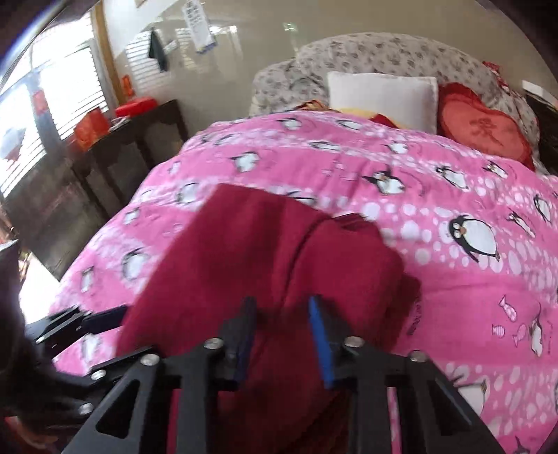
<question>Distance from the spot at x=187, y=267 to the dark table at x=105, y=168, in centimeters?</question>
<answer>About 151.1 cm.</answer>
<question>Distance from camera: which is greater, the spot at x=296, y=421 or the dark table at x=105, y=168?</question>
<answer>The dark table at x=105, y=168.</answer>
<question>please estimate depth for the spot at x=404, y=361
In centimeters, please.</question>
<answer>About 6.5 cm.</answer>
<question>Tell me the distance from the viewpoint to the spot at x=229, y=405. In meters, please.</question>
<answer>About 0.091 m.</answer>
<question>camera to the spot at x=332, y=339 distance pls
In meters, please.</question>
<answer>About 0.079 m.</answer>
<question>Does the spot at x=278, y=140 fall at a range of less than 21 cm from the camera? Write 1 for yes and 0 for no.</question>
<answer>0</answer>
